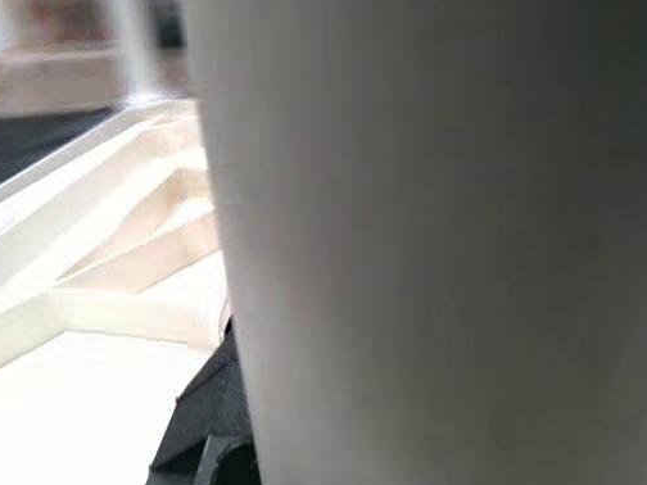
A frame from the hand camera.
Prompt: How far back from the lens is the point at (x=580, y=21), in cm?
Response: 3.5cm

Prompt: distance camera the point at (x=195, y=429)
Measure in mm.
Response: 67mm

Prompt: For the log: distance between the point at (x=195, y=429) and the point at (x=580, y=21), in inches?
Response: 2.4in

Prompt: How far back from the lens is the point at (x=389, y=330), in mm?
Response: 50mm

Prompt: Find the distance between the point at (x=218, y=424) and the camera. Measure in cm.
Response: 6.6cm

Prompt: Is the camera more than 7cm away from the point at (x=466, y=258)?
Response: Nope

